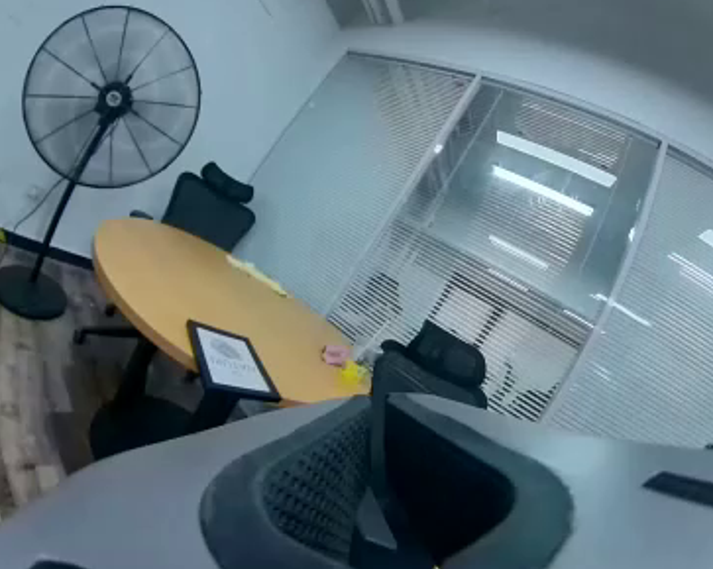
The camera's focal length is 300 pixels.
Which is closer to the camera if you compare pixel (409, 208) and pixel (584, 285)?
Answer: Pixel (584, 285)
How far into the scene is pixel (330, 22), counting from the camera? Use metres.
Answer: Approximately 1.85 m
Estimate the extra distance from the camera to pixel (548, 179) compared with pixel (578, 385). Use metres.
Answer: Approximately 0.21 m
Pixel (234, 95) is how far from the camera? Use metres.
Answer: Approximately 1.65 m
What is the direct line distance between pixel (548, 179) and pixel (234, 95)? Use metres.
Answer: Approximately 1.95 m
